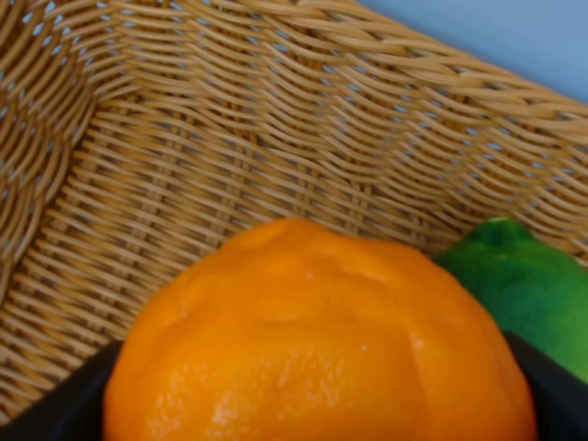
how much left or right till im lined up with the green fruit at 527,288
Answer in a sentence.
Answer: The sideways correction needed to align the end effector with the green fruit at 527,288 is 0.062 m right.
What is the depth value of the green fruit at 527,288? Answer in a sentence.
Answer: Judging by eye, the green fruit at 527,288 is 0.159 m from the camera.
